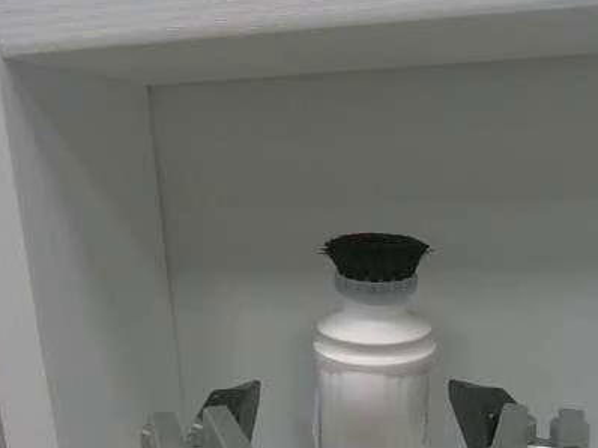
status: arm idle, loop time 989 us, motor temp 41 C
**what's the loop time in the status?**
989 us

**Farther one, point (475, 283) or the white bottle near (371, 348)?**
point (475, 283)

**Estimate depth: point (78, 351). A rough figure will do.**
about 0.18 meters

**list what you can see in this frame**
A bottle-shaped item with dark bristles on top, a pale shelf compartment and two gripper fingers.

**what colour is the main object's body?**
White

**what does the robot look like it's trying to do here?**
It seems to be lining up to grasp, or letting go of, the item in front of it.

